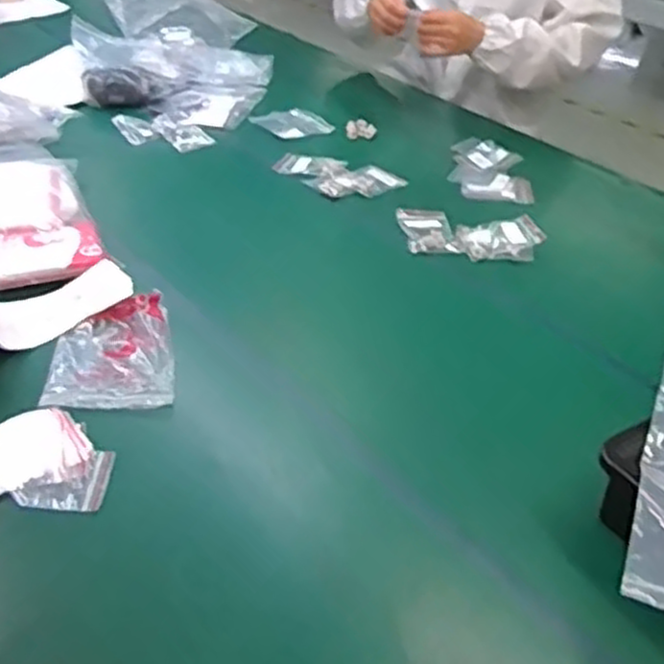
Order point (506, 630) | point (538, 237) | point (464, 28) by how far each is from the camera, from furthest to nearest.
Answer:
point (464, 28) > point (538, 237) > point (506, 630)

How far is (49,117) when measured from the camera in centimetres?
113.4

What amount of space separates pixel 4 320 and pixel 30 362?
2.56 inches

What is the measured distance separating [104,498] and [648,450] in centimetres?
46.3

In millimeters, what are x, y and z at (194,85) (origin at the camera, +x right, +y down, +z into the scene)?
(-257, -459, 1402)

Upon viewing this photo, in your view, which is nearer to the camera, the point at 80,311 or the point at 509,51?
the point at 80,311

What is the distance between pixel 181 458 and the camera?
0.685 metres

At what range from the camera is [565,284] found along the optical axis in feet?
3.260

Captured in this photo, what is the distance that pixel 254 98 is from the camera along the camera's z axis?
4.612 ft

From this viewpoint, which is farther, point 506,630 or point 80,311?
point 80,311

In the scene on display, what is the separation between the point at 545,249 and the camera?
3.440 feet

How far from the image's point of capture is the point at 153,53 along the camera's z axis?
1479 mm

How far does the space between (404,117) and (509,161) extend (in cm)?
26.1

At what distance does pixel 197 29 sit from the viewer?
169.0cm

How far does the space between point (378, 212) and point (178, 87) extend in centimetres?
52.4

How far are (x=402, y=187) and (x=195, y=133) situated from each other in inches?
14.52

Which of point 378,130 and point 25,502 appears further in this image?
point 378,130

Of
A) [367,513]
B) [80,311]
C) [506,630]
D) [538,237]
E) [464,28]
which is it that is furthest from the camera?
[464,28]

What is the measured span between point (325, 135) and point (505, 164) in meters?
0.304

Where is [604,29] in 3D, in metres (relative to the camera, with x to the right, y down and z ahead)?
(0.489, -0.547, 1.408)

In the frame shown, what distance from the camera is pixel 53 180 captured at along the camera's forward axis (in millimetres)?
981

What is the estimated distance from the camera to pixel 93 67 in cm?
136.8

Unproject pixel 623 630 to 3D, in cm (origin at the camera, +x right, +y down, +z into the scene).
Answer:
(23.0, 23.7, 63.0)
